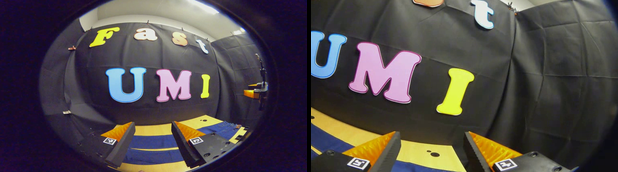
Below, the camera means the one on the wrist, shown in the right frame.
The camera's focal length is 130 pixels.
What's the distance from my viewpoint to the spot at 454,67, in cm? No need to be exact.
68 centimeters
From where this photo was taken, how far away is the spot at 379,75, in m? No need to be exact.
0.54 meters
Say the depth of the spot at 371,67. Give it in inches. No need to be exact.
20 inches
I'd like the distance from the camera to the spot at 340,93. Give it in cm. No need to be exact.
47 centimeters
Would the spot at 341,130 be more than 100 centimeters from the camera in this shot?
no
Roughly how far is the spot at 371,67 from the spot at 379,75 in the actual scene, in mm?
67 millimeters
